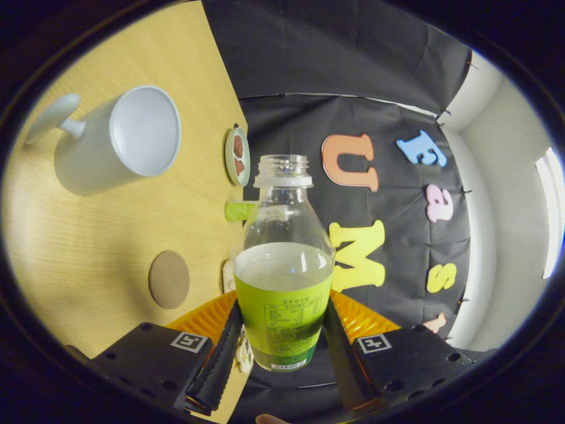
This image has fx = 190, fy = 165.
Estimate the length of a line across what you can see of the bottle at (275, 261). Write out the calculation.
Real span ≈ 5.8 cm
Edges: (236, 255), (332, 270)
Apparent span = sqrt((332 - 236)^2 + (270 - 255)^2) = 97 px
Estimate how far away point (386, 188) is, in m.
0.790
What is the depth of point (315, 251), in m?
0.105
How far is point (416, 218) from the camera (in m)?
0.776
